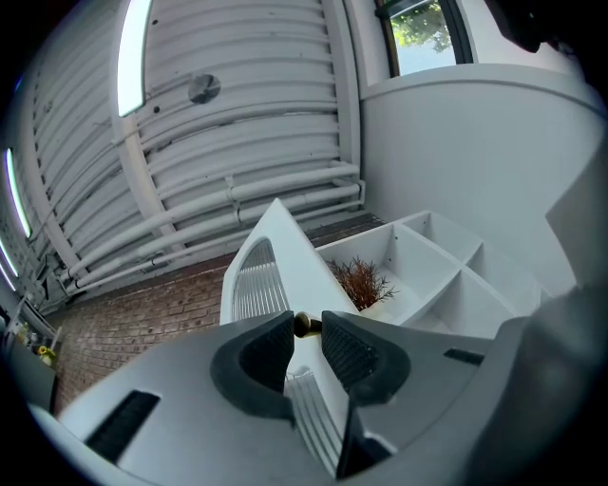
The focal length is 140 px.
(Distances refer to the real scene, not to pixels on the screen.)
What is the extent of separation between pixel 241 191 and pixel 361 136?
115.9 centimetres

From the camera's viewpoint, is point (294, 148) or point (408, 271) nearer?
point (408, 271)

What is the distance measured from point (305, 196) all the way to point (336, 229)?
1.254ft

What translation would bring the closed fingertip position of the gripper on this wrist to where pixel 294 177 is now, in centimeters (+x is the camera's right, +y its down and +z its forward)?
(-8.1, -47.7, 81.3)

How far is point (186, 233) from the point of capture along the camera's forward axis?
848 mm

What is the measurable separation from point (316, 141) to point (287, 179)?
65.9cm

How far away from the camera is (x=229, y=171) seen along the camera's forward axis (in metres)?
1.081

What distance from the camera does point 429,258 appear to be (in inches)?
16.86

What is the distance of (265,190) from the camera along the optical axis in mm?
897

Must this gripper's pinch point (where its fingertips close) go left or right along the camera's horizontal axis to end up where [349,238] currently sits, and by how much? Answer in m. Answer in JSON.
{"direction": "right", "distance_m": 0.153}

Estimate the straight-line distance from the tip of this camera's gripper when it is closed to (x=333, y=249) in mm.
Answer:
411

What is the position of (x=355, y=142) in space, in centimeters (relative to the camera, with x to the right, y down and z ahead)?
(44.4, -87.1, 109.7)

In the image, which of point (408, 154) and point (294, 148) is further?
point (294, 148)

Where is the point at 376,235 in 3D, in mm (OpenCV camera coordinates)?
(294, -20, 563)

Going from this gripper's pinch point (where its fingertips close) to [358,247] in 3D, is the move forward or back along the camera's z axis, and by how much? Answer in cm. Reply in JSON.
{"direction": "forward", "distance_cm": 44.2}

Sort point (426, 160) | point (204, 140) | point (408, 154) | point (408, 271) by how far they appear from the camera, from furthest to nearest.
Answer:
point (204, 140) → point (408, 154) → point (426, 160) → point (408, 271)

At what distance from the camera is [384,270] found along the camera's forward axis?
0.663 metres

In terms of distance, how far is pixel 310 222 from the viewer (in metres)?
1.335

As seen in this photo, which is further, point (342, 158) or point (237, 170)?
point (342, 158)

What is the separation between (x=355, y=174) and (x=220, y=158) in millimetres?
1126

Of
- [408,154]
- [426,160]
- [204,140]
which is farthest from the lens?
[204,140]

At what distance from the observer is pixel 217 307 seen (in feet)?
2.189

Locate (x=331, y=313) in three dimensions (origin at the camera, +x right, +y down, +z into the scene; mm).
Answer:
(18, 51, 94)

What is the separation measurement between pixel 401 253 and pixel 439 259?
0.592 ft

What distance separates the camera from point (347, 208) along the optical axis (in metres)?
1.447

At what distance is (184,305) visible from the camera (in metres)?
0.675

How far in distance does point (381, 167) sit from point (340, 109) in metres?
0.663
